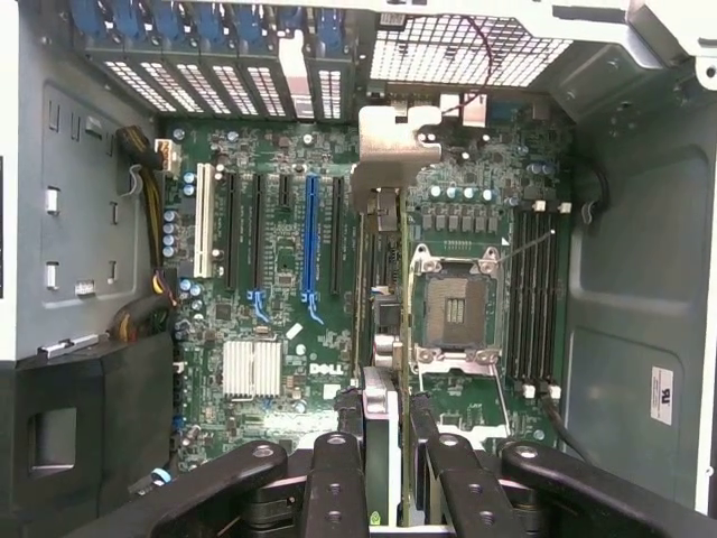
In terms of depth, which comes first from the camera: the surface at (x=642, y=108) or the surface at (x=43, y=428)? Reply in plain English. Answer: The surface at (x=43, y=428) sits closer.
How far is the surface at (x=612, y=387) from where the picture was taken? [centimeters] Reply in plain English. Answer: Looks like 29.4 cm.
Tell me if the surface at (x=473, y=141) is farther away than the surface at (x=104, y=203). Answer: Yes.
